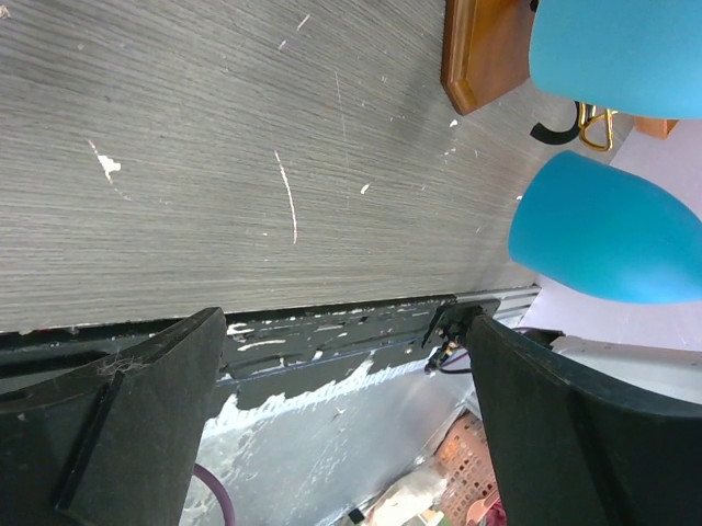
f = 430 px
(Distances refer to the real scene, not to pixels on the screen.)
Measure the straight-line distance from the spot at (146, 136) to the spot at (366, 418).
In the real scene, the spot at (146, 136) and the spot at (366, 418) are separated by 503 mm, point to point.

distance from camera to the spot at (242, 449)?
The photo places the spot at (242, 449) at a depth of 430 mm.

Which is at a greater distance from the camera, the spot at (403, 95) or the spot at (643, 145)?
Of the spot at (403, 95) and the spot at (643, 145), the one with the larger depth is the spot at (643, 145).

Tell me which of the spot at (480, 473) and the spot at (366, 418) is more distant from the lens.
Looking at the spot at (480, 473) and the spot at (366, 418), the one further back is the spot at (480, 473).

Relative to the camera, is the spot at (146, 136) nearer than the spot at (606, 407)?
Nope.

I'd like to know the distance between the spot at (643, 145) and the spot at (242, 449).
The distance separating the spot at (643, 145) and the spot at (242, 449) is roughly 813 mm.

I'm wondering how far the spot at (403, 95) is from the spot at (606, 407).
Between the spot at (606, 407) and the spot at (403, 95), the distance is 288 mm.

